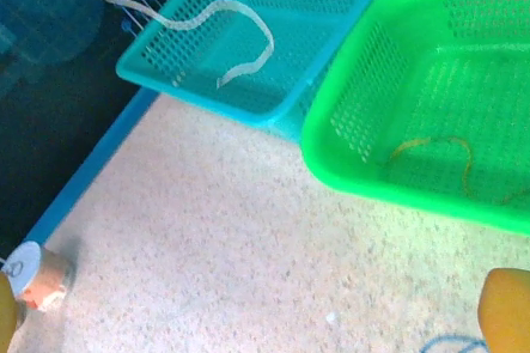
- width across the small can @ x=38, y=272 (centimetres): 9
